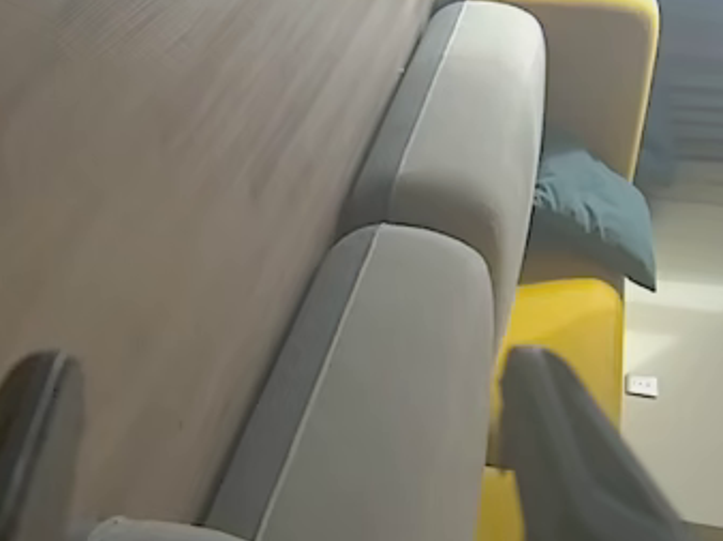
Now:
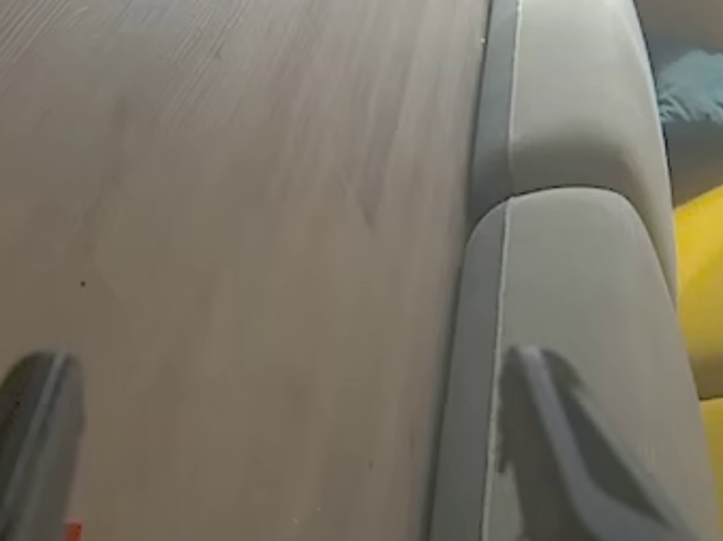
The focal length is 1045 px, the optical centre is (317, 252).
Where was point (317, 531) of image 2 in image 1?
[111, 471]
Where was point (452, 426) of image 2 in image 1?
[260, 415]
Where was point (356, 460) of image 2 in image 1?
[166, 417]
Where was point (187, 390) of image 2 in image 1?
[41, 295]
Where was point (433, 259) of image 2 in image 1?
[292, 254]
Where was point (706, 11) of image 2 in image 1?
[602, 120]
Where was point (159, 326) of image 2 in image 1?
[37, 224]
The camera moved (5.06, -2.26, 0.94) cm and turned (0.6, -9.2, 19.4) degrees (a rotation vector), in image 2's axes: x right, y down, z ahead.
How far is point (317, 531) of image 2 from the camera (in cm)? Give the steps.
Match in image 1: (111, 471)
Lens distortion: small
Corrected for the turn = (111, 471) rotated by (-0.6, 9.2, -19.4) degrees = (363, 507)
Shift in x = 363 - 317 = 46 px
Pixels from centre = 363 - 317 = 46 px
Depth = (focal length × move right - pixels from centre × move ahead) / shift = (1045 × 5.06 - 46 × 0.94) / 46 = (5287.7 - 43.24) / 46 = 5244.46 / 46 = 114.0 cm
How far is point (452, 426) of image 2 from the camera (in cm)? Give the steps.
Match in image 1: (260, 415)
Lens distortion: small
Corrected for the turn = (260, 415) rotated by (-0.6, 9.2, -19.4) degrees = (485, 409)
Shift in x = 485 - 452 = 33 px
Pixels from centre = 485 - 317 = 168 px
Depth = (focal length × move right - pixels from centre × move ahead) / shift = (1045 × 5.06 - 168 × 0.94) / 33 = (5287.7 - 157.92) / 33 = 5129.78 / 33 = 155.4 cm
